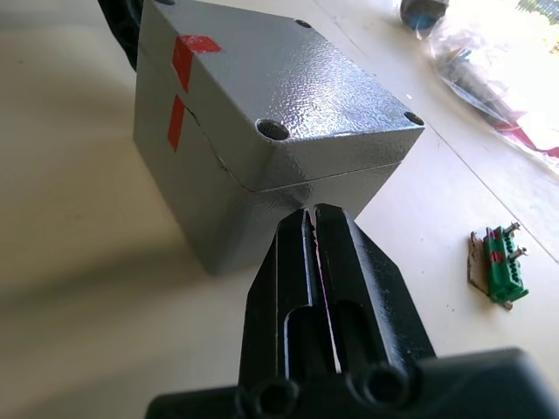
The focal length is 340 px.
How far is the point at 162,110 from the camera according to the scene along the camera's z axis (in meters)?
0.12

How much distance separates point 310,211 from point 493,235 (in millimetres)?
140

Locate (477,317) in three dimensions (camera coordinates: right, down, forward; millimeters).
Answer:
(97, 54, 166)

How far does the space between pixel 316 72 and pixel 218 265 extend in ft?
0.24

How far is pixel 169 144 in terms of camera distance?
118 millimetres

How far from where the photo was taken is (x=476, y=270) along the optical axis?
182 millimetres

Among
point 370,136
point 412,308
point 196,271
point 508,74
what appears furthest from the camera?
point 508,74

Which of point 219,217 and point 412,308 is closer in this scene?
point 412,308

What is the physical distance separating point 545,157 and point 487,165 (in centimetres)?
8.7

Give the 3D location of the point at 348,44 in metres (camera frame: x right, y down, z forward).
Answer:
(0.064, -0.151, 0.314)

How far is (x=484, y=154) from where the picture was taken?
273 mm

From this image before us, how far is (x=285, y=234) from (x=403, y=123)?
2.06 inches

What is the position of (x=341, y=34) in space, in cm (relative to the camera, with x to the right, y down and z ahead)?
(5.8, -16.4, 32.1)

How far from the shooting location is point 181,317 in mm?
113

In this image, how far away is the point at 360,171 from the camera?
0.11 m

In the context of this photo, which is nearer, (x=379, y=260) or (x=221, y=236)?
(x=379, y=260)

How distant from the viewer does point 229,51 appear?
10.2cm

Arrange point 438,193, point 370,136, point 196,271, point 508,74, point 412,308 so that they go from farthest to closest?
point 508,74, point 438,193, point 196,271, point 370,136, point 412,308

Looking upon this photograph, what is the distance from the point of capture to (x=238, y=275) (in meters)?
0.13

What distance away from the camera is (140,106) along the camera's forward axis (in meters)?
0.13

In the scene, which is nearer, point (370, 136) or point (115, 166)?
point (370, 136)

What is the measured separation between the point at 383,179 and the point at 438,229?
0.285 ft

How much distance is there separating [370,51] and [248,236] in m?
0.28
